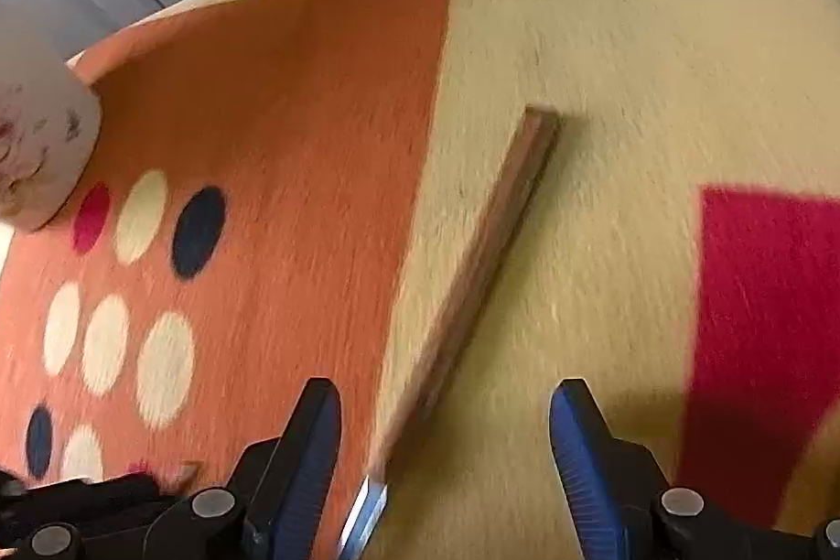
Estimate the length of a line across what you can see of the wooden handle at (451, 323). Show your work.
Real size ≈ 11.6 cm
Opposite edges: (381, 481), (548, 110)
Size in the image = √((548 − 381)² + (481 − 110)²) = 407 px
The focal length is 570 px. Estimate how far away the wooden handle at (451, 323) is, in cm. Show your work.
Distance from the camera = focal length × real size / size in the image = 570 × 11.6 / 407 = 16.2 cm
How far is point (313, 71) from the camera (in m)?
0.208
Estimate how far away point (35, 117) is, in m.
0.213
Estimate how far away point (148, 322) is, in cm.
19.4
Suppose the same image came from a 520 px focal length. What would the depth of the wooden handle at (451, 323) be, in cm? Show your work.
Distance from the camera = focal length × real size / size in the image = 520 × 11.6 / 407 = 14.8 cm
